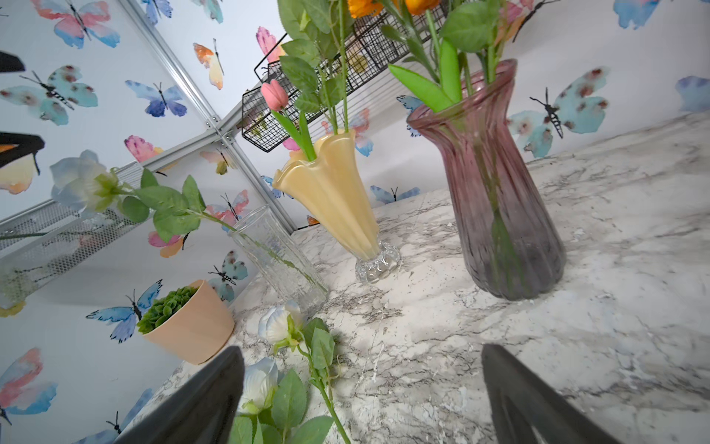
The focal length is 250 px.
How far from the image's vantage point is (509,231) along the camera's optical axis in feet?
0.798

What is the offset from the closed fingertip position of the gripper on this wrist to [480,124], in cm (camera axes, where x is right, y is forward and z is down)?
(10.2, 11.0, -12.5)

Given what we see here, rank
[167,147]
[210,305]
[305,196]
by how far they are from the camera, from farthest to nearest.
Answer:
[167,147]
[210,305]
[305,196]

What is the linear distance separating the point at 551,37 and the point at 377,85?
1.000ft

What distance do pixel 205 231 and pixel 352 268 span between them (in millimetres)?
499

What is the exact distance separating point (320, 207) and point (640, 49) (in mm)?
507

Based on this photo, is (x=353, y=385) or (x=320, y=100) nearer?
(x=353, y=385)

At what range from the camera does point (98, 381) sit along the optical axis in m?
0.528

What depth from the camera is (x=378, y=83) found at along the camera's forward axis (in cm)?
54.2

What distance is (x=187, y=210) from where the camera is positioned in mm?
378

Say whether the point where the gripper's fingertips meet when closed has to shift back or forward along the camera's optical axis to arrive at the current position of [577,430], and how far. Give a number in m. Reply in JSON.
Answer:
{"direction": "back", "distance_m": 0.036}

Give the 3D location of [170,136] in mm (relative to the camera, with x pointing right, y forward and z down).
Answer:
(-534, 708, -225)

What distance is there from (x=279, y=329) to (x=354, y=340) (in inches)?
4.79

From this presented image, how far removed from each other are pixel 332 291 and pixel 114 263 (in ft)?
1.747

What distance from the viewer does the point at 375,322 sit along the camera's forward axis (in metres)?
0.365

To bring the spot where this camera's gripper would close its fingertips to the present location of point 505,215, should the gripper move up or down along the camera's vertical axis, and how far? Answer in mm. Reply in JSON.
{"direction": "up", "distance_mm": 55}

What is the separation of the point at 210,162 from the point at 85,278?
402 mm

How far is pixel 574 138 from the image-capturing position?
0.436 meters

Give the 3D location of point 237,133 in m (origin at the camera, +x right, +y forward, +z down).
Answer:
(-0.380, 0.790, -0.258)

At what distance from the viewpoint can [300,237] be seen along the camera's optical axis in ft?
2.627

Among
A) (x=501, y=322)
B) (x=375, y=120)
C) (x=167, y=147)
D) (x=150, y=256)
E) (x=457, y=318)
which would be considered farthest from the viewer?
(x=167, y=147)

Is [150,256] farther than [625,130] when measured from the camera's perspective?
Yes

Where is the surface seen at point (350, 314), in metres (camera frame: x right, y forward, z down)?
(-0.010, 0.405, 0.143)

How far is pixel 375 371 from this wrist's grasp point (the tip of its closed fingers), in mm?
241

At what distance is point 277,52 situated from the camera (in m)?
0.595

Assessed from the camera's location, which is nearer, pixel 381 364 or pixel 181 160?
pixel 381 364

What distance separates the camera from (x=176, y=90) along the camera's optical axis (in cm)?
73.8
